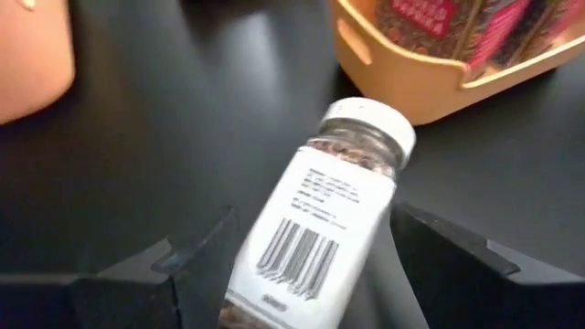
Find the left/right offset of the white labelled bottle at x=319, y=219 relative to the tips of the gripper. left by 0.001 metres
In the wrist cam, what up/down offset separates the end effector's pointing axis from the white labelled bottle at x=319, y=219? down by 0.001 metres
